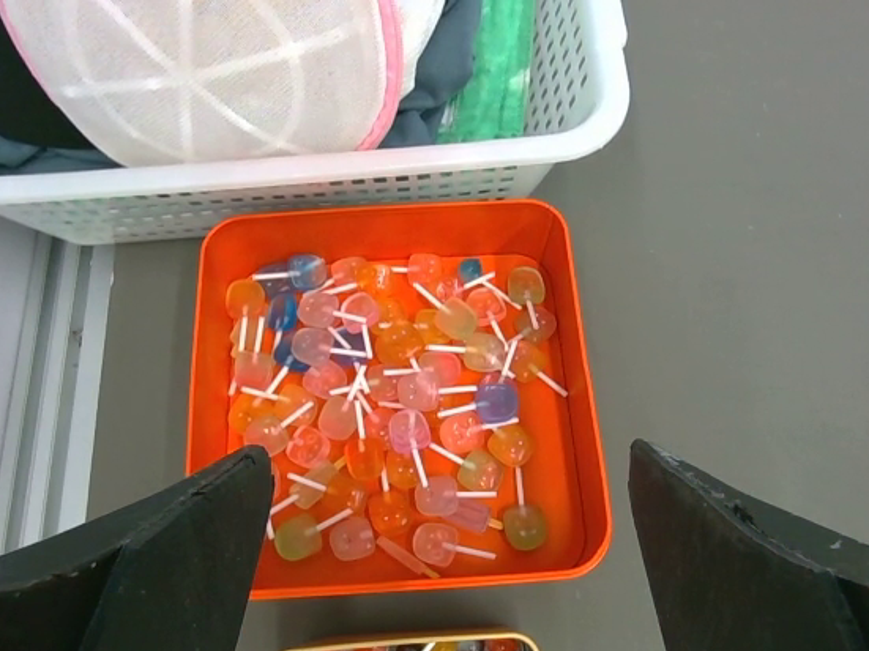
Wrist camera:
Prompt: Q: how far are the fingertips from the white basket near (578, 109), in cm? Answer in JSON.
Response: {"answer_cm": 22.1}

